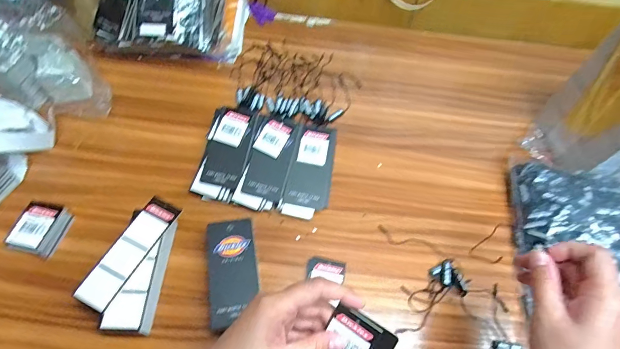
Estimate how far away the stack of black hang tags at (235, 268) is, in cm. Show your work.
Endpoints: (217, 221), (222, 331)
Physical size ≈ 11.7 cm
Size in the image = √((222 − 217)² + (331 − 221)²) = 110 px
Focal length ≈ 350 px
Distance from the camera = focal length × physical size / size in the image = 350 × 11.7 / 110 = 37.2 cm
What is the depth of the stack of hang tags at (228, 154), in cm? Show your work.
Endpoints: (240, 108), (210, 199)
Physical size ≈ 12.1 cm
Size in the image = √((240 − 210)² + (199 − 108)²) = 96 px
Distance from the camera = focal length × physical size / size in the image = 350 × 12.1 / 96 = 44.1 cm
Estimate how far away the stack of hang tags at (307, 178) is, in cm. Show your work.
Endpoints: (326, 128), (299, 218)
Physical size ≈ 11.9 cm
Size in the image = √((326 − 299)² + (218 − 128)²) = 94 px
Distance from the camera = focal length × physical size / size in the image = 350 × 11.9 / 94 = 44.3 cm
